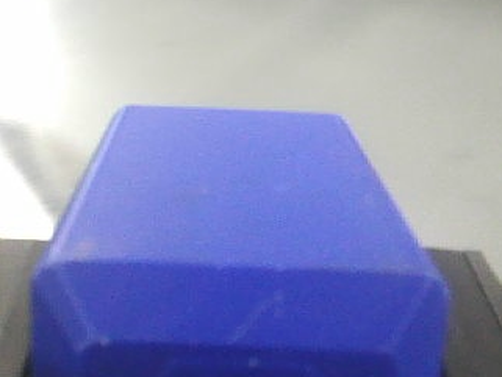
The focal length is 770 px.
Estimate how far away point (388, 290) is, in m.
0.080
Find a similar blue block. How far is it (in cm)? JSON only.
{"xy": [240, 298], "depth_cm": 8.0}
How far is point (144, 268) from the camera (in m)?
0.082
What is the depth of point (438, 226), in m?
1.630
